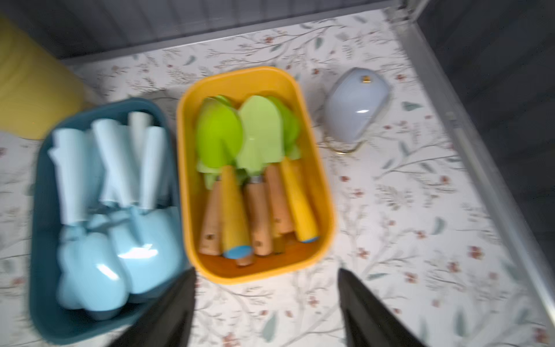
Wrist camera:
Q: From the wrist camera view, how far is the yellow box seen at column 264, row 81 from the fingertips? Answer in a sentence.
A: Distance is 25.6 centimeters.
